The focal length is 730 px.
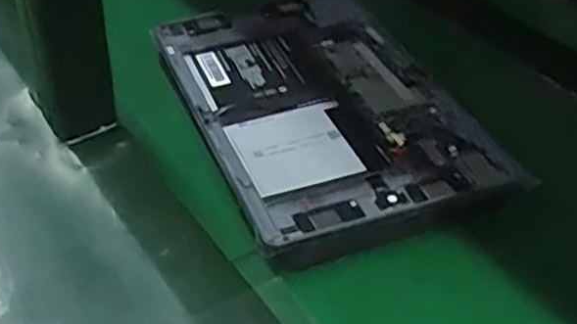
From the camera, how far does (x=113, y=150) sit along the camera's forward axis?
1.598ft

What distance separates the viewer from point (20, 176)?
47.8cm

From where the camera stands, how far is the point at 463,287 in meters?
0.48

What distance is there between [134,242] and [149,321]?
60 millimetres

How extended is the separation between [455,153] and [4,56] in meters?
0.38

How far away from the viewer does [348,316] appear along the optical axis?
42.3 centimetres

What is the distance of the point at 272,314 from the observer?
39.2 centimetres

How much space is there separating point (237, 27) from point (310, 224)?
230 mm

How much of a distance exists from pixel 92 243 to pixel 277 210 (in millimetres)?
114

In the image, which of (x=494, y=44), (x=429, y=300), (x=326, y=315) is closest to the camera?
(x=326, y=315)

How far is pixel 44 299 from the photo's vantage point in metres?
0.40

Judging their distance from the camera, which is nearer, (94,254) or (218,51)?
(94,254)

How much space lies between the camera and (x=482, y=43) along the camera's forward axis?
720mm

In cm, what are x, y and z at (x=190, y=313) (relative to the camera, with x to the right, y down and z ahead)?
(-5.4, 8.4, 39.3)

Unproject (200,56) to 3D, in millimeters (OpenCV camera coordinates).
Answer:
(-68, -81, 555)

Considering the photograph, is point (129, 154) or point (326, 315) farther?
point (129, 154)

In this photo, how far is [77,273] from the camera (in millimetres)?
410

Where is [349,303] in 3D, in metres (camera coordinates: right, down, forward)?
(0.034, 0.083, 0.429)

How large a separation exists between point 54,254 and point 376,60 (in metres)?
0.28

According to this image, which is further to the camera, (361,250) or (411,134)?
(411,134)

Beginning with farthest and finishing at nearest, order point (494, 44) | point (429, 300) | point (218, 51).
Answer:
1. point (494, 44)
2. point (218, 51)
3. point (429, 300)

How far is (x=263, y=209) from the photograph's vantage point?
434mm

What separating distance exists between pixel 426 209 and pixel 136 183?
18.0cm
